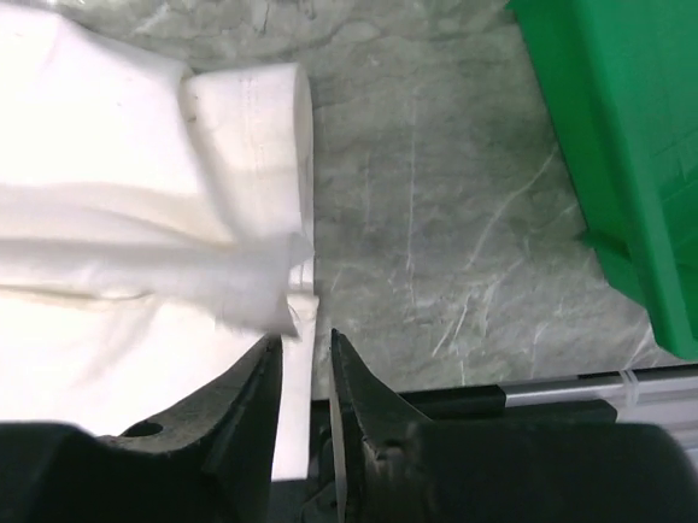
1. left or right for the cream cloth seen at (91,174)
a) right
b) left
b
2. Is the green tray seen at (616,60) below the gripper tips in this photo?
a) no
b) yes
a
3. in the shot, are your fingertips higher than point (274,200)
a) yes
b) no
b
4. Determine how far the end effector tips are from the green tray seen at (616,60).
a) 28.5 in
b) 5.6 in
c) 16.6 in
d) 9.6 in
b
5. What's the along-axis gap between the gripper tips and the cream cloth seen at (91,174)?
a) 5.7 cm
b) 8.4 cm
b
